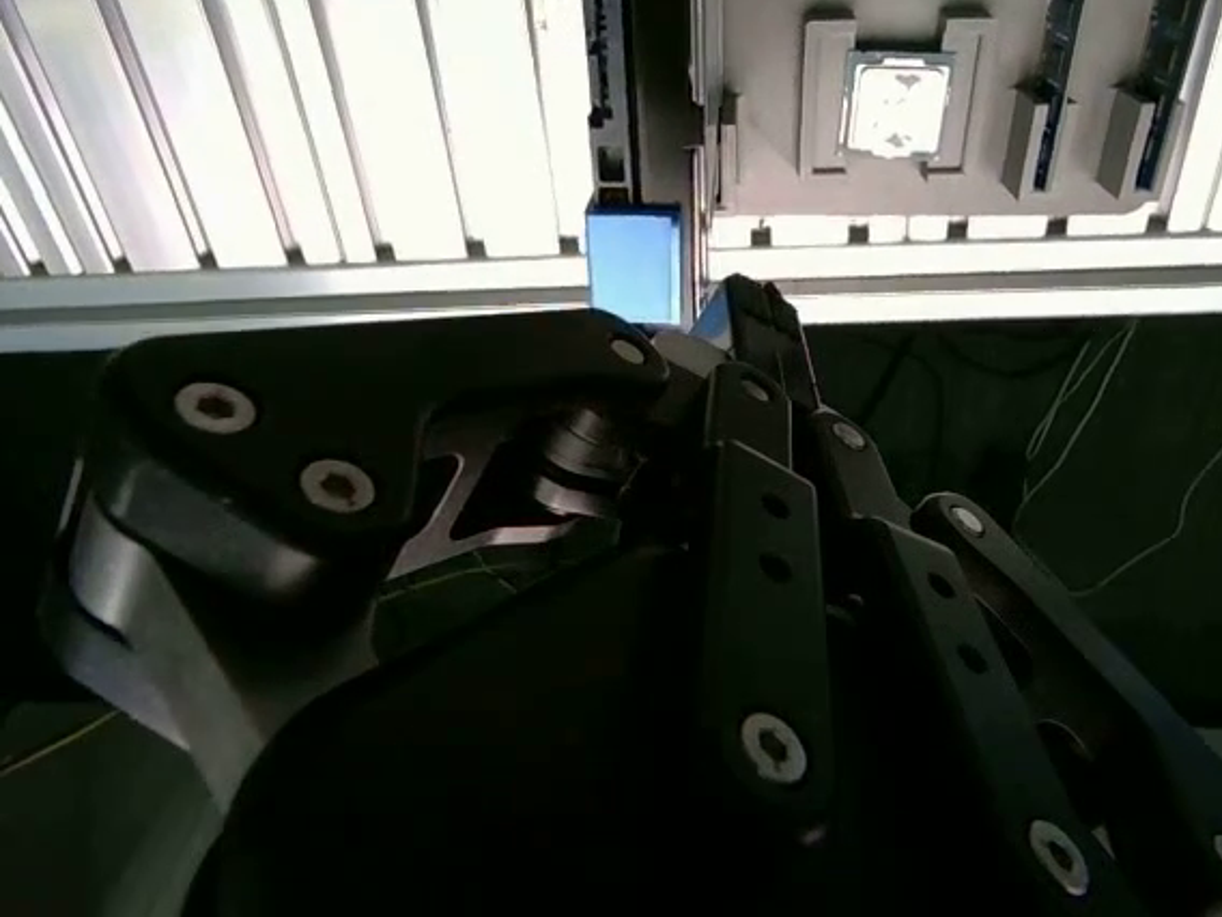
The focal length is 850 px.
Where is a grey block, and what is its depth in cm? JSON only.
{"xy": [829, 39], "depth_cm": 29.2}
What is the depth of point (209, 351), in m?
0.078
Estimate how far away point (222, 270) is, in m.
0.367
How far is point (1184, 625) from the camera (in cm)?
165.7
